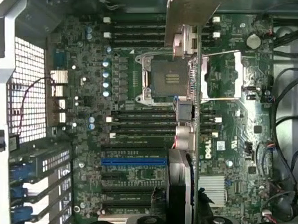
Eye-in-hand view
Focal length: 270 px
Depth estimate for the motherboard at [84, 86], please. 39.1 centimeters
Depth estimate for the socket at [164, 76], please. 38.2 centimeters
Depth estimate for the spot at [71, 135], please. 39.4 centimeters
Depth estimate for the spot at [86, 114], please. 39.1 centimeters
